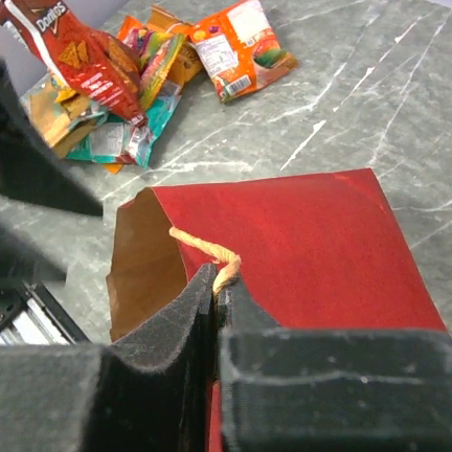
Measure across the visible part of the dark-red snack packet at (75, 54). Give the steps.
Actual span ≈ 8.2 cm
Opposite edges: (57, 77), (96, 30)
Span in the image = √((96 − 57)² + (77 − 30)²) = 61 px
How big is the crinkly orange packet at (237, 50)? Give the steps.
Actual span ≈ 11.4 cm
Opposite edges: (205, 67), (273, 33)
Span in the image = √((273 − 205)² + (67 − 33)²) = 76 px
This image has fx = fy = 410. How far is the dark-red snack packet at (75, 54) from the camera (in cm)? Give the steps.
Distance from the camera = focal length × actual span ÷ span in the image = 410 × 8.2 ÷ 61 = 55.1 cm
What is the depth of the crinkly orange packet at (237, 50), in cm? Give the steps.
Distance from the camera = focal length × actual span ÷ span in the image = 410 × 11.4 ÷ 76 = 61.5 cm
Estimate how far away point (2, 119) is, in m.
0.261
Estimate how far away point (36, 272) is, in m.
0.233
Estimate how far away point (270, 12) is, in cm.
70.1
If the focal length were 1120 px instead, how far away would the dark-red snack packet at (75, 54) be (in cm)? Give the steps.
Distance from the camera = focal length × actual span ÷ span in the image = 1120 × 8.2 ÷ 61 = 150.6 cm
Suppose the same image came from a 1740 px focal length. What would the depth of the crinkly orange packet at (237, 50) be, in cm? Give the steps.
Distance from the camera = focal length × actual span ÷ span in the image = 1740 × 11.4 ÷ 76 = 261.0 cm
